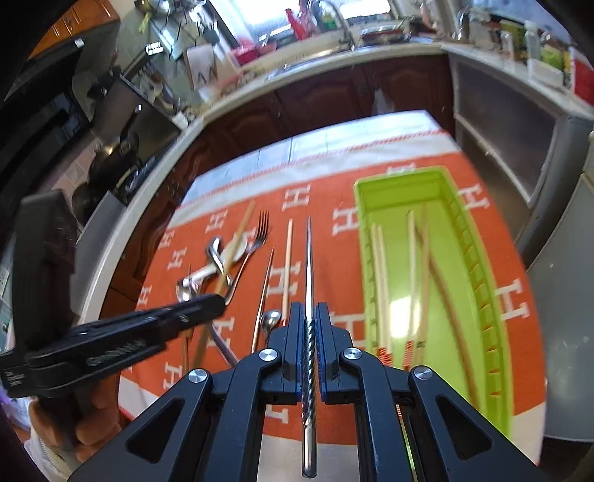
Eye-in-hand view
Give the depth of pixel [201, 234] relative to the camera. Use m. Leave out the unit.
Answer:
0.418
Give the depth of pixel [164, 371] relative to the camera. Use m. Leave out the unit.
Answer:
0.271
what is distance of pixel [469, 249] to the camera
Use m. Leave out the unit.
Answer:
0.187
